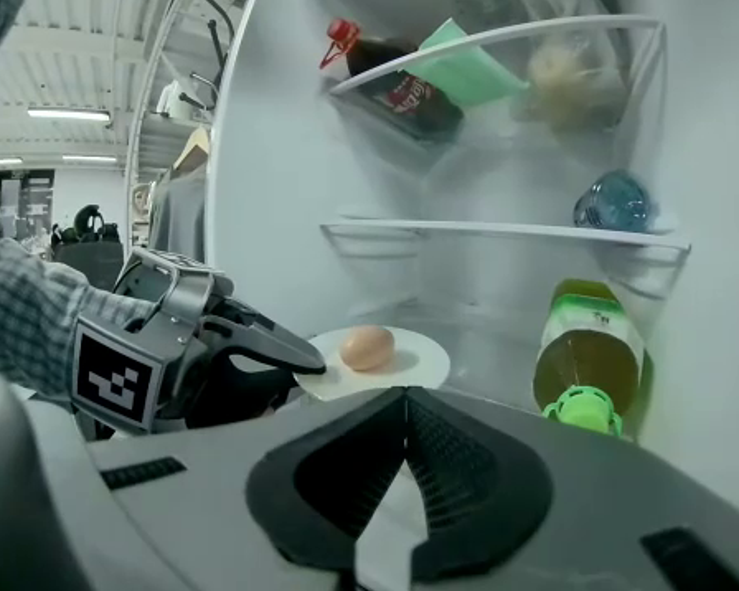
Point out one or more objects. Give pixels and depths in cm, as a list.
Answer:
- plate (414, 359): 23.9 cm
- cola bottle (390, 85): 28.7 cm
- egg (367, 345): 22.9 cm

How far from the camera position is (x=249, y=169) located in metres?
0.267

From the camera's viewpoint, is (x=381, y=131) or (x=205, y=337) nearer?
(x=205, y=337)

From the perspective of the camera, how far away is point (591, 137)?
0.288 m

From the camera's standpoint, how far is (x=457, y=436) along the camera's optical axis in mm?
73

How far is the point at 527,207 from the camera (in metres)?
0.400

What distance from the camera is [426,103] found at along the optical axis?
340 millimetres

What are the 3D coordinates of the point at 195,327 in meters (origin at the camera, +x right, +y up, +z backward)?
(-0.120, -0.023, -0.159)

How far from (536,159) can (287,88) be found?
442 mm

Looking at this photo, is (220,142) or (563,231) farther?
(220,142)

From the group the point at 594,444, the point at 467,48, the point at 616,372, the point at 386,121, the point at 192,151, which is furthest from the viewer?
the point at 192,151

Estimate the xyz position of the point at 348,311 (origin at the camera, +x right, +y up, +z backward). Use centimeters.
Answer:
(-3.6, -2.7, -43.8)

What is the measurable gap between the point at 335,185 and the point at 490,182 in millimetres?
312

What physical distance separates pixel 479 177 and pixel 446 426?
0.510 metres

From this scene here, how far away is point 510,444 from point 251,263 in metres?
0.311

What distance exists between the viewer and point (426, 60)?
0.213m

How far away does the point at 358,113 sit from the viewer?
35.6 cm

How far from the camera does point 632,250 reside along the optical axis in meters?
0.207
